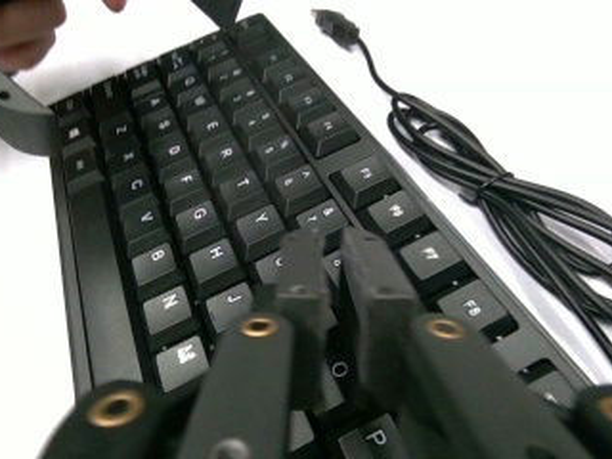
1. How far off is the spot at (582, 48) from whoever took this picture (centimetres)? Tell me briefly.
Around 20.4cm.
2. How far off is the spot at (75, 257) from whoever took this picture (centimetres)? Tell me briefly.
Around 15.2cm.
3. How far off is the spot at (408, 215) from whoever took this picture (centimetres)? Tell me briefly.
Around 13.5cm.
